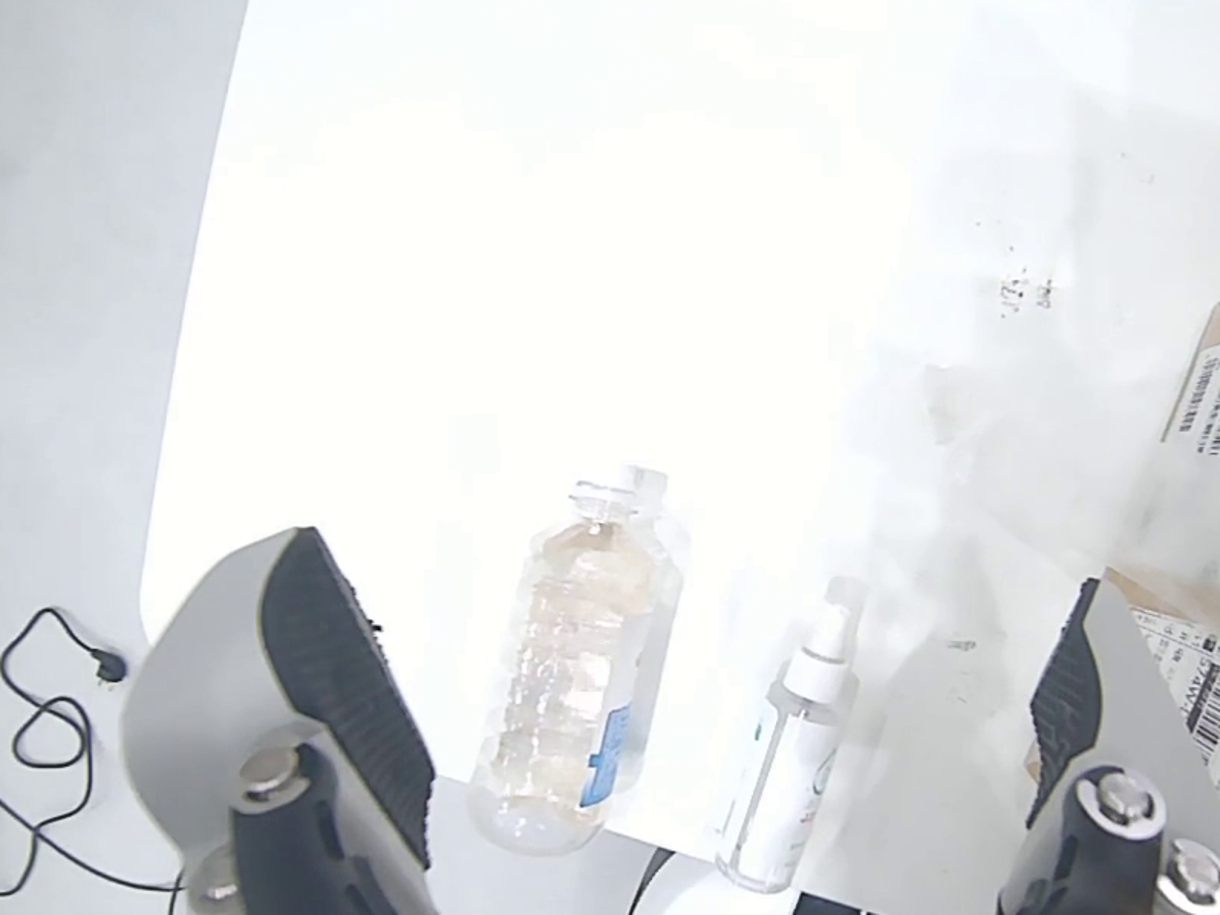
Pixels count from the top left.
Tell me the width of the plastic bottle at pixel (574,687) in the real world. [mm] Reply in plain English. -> To fit around the plastic bottle at pixel (574,687), the fingers should spread 68mm.
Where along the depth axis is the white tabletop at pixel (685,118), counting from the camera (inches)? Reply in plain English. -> In this image, the depth of the white tabletop at pixel (685,118) is roughly 13.2in.
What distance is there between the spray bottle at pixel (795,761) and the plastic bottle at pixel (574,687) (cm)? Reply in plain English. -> Measured in 3D, the distance from the spray bottle at pixel (795,761) to the plastic bottle at pixel (574,687) is 12.1cm.
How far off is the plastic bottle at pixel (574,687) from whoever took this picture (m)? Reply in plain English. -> From where the picture was taken, the plastic bottle at pixel (574,687) is about 0.379m away.
